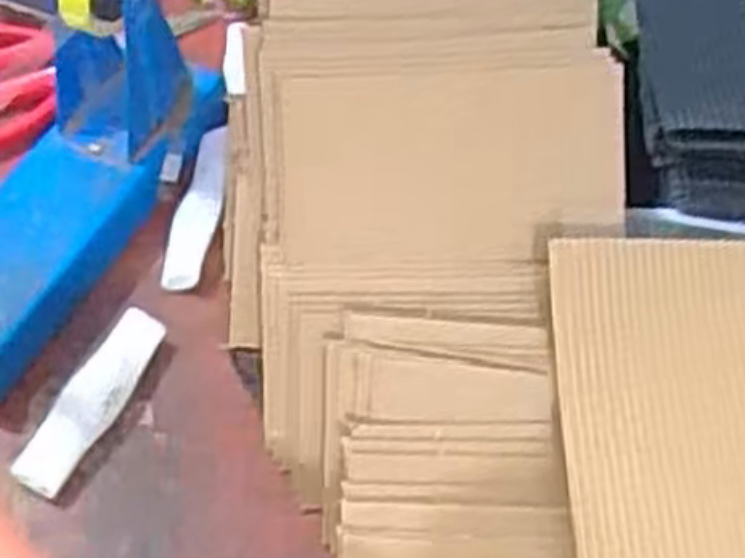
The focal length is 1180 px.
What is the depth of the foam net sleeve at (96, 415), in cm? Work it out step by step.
Edges: (155, 317), (26, 489)
Actual size ≈ 9.2 cm
Size in pixels = √((155 - 26)² + (489 - 317)²) = 215 px
Distance = focal length · actual size / size in pixels = 1180 · 9.2 / 215 = 50.5 cm
